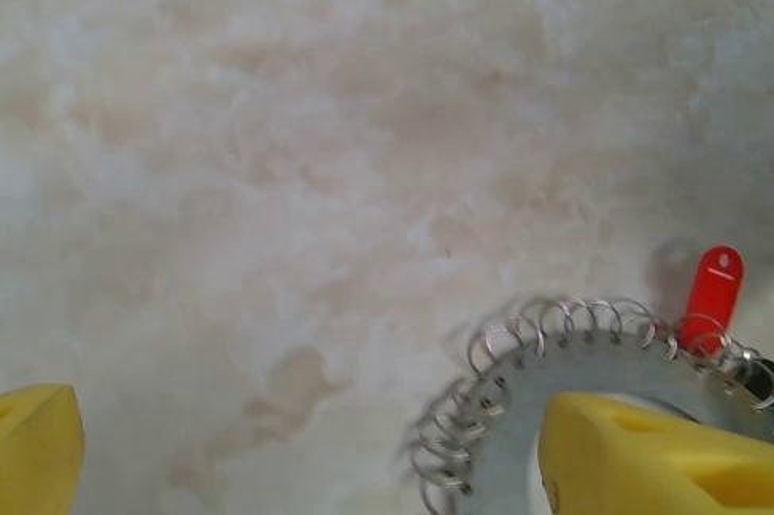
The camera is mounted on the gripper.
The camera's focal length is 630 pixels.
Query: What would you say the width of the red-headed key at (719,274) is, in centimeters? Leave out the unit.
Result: 1.8
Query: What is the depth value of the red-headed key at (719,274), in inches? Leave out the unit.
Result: 10.3
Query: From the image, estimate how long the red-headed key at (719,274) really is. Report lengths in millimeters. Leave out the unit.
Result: 47
